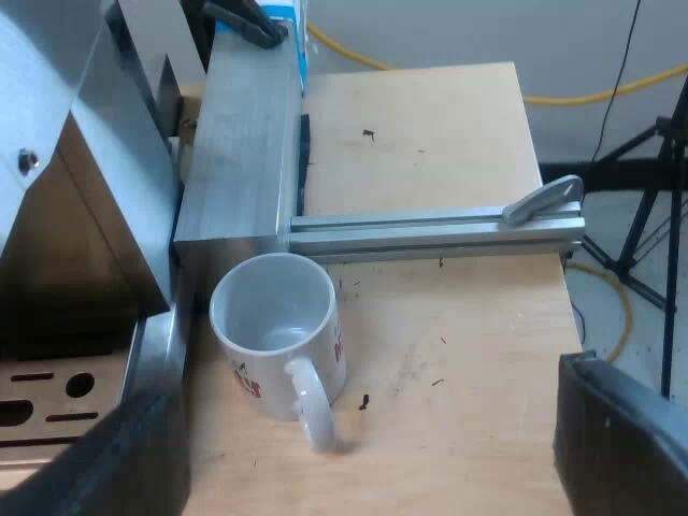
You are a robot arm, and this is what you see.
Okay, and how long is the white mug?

119 millimetres

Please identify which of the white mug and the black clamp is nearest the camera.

The white mug

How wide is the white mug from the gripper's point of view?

75 millimetres

